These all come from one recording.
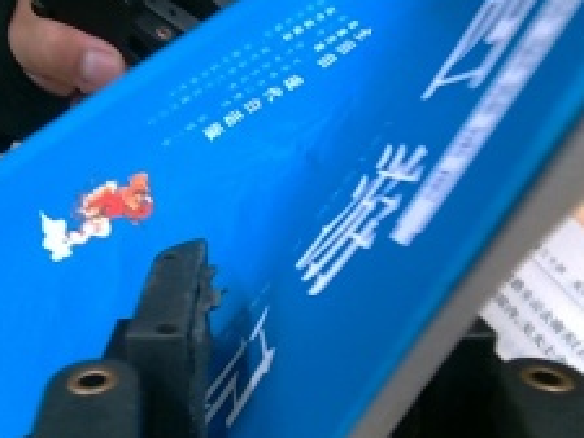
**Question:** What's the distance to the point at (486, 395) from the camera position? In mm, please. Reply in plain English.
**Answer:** 75 millimetres or so.

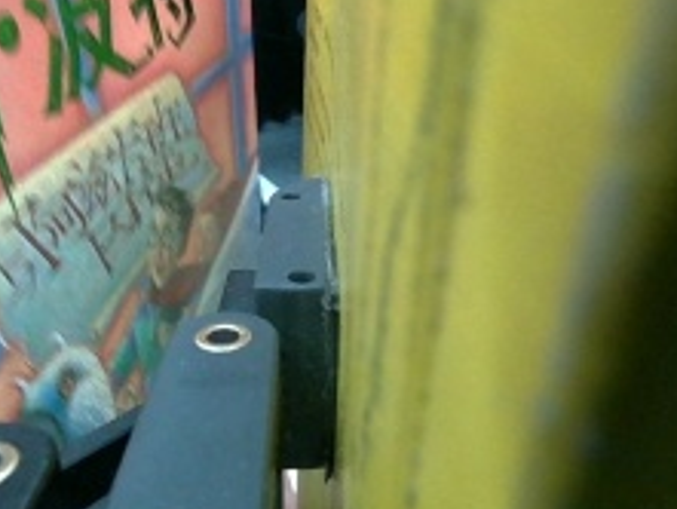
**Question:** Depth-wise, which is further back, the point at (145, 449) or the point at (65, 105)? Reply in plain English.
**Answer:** The farther one is the point at (65, 105).

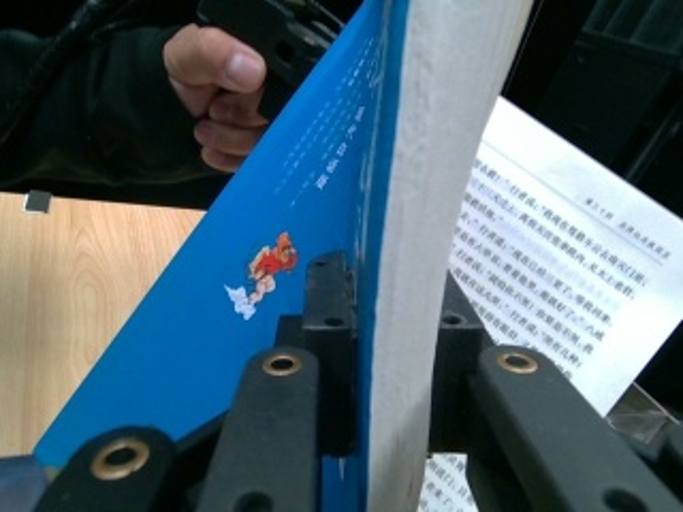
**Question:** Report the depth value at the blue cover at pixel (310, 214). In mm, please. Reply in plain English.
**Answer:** Roughly 144 millimetres from the viewpoint.

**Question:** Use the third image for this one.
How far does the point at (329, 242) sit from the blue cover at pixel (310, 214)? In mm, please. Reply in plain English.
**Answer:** About 11 millimetres.

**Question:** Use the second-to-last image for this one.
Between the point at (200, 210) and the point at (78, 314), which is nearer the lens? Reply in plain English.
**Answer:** The point at (78, 314) is closer to the camera.

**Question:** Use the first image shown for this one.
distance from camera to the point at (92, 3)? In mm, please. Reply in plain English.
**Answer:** Looks like 211 millimetres.

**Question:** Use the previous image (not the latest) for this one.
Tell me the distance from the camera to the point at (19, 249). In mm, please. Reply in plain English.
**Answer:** Estimated at 94 millimetres.

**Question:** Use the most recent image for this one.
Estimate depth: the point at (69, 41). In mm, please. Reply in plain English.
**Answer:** 250 millimetres or so.

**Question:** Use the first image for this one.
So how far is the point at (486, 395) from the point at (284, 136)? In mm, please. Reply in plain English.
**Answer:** They're about 106 millimetres apart.

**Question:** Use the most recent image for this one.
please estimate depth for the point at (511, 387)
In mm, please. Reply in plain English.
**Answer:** 64 millimetres from the camera.

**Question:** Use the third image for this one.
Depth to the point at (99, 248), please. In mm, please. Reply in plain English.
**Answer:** Roughly 473 millimetres.

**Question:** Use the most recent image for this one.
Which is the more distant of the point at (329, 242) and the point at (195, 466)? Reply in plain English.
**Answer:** The farther one is the point at (329, 242).

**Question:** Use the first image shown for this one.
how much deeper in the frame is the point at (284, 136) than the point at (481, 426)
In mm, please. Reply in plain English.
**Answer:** The point at (284, 136) sits 90 millimetres further back.

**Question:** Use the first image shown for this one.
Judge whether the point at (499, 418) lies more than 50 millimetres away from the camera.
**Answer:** yes

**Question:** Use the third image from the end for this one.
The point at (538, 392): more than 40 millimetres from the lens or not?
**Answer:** yes

